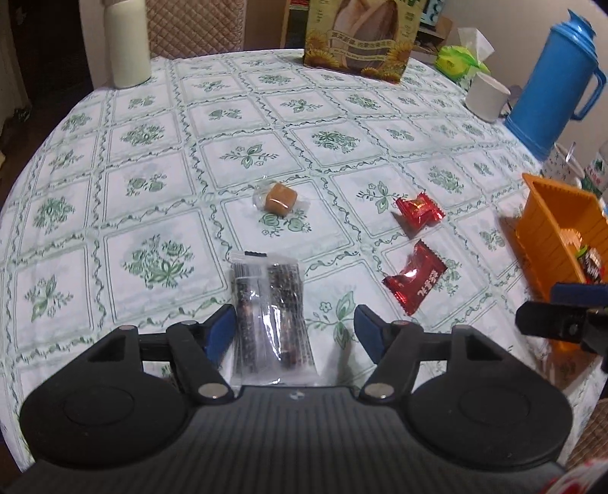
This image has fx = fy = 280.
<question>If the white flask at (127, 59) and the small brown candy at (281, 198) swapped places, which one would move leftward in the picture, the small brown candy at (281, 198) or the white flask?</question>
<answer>the small brown candy</answer>
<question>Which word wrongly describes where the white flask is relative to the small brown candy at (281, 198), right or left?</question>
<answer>right</answer>
